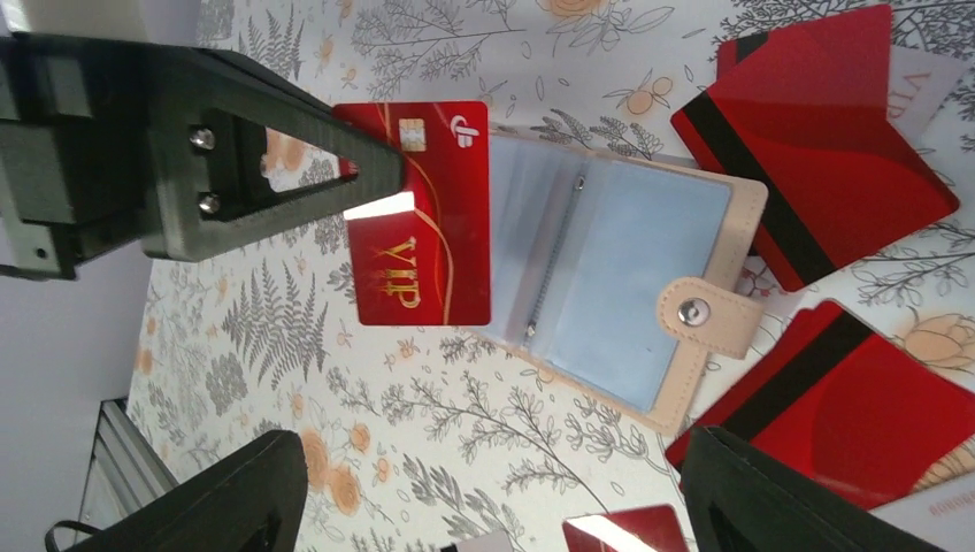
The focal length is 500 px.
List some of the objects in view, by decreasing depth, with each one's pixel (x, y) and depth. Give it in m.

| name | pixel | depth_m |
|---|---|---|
| beige card holder | [704, 314] | 0.165 |
| white card | [920, 81] | 0.158 |

